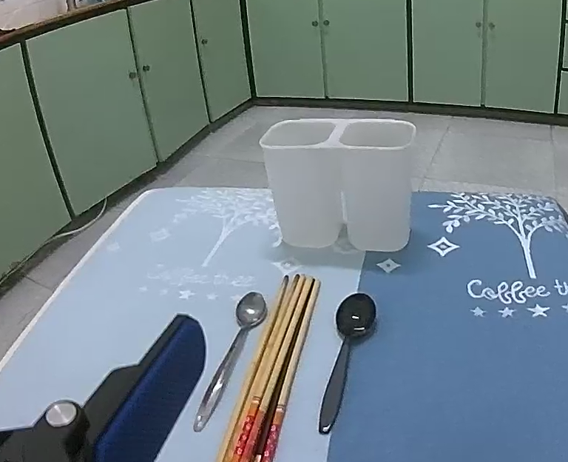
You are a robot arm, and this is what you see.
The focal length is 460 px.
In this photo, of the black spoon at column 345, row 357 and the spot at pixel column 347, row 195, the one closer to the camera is the black spoon at column 345, row 357.
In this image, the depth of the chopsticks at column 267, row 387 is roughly thirty-five centimetres.
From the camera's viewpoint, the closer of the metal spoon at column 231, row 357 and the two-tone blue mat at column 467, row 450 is the two-tone blue mat.
